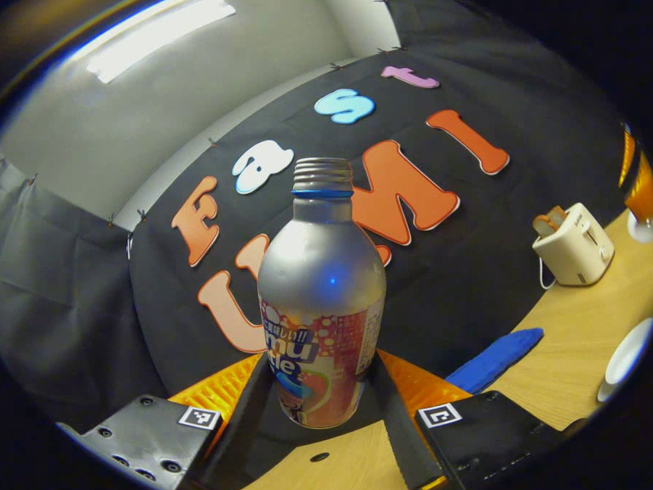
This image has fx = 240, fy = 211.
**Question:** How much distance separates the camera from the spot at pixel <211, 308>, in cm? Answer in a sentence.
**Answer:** The camera is separated from the spot at pixel <211, 308> by 59.2 centimeters.

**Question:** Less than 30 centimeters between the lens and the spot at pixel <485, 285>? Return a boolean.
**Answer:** false

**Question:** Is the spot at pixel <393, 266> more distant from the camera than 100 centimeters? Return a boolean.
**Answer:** false

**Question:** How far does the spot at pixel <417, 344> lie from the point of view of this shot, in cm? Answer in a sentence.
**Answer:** In camera coordinates, the spot at pixel <417, 344> has a depth of 45.1 centimeters.

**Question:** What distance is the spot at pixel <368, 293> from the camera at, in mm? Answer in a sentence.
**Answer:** The range from the camera to the spot at pixel <368, 293> is 95 millimeters.

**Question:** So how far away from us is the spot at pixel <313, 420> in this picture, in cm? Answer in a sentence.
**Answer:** Along the camera's viewing axis, the spot at pixel <313, 420> is 11.3 centimeters out.

